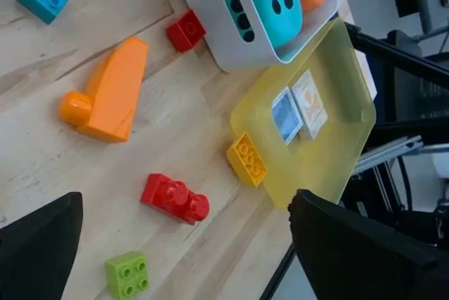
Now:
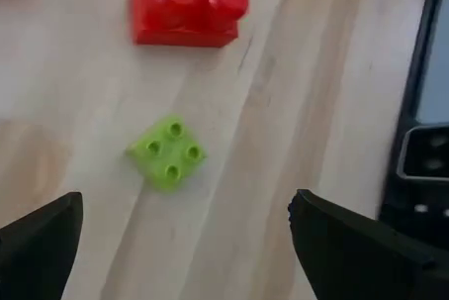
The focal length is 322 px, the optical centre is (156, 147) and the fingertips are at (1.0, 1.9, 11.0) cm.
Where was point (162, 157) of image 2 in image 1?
[128, 279]
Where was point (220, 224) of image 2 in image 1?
out of view
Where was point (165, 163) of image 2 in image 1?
[127, 283]
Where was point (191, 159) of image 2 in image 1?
[141, 287]
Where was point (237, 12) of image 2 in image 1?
[200, 217]
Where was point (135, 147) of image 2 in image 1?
[116, 266]
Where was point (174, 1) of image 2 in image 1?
[174, 200]
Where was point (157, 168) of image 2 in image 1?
[122, 284]
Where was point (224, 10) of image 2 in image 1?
[194, 212]
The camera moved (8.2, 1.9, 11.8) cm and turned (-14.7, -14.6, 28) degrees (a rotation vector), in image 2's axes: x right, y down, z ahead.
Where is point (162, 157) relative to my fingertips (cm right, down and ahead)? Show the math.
In image 1: (128, 279)
Lens distortion: small
Corrected for the turn = (128, 279) rotated by (14.7, 14.6, -28) degrees = (251, 173)
Disparity in x = 251 − 162 = 89 px
Pixels from centre = 251 − 156 = 95 px
Depth = (focal length × move right − pixels from centre × move ahead) / disparity = (322 × 8.2 − 95 × 11.8) / 89 = (2640.4 − 1121) / 89 = 1519.4 / 89 = 17.1 cm
Right of the camera = (x − centre x) × depth / focal length = (162 − 156) × 17.1 / 322 = 0.3 cm
Down from the camera = (y − centre y) × depth / focal length = (157 − 147) × 17.1 / 322 = 0.5 cm
From the fingertips = (right, down, depth) − fingertips = (0.3, 0.5, 17.1) − (1.0, 1.9, 11.0) = (-0.7, -1.4, 6.1) cm
Between the fingers? no
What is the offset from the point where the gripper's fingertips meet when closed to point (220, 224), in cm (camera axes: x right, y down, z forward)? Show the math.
In image 1: out of view, so can't triangulate
Depth ≈ 20.2 cm
Right of the camera = (x − centre x) × depth / focal length = (220 − 156) × 20.2 / 322 = 4.0 cm
Down from the camera = (y − centre y) × depth / focal length = (224 − 147) × 20.2 / 322 = 4.8 cm
From the fingertips = (right, down, depth) − fingertips = (4.0, 4.8, 20.2) − (1.0, 1.9, 11.0) = (3.0, 2.9, 9.2) cm
Between the fingers? no
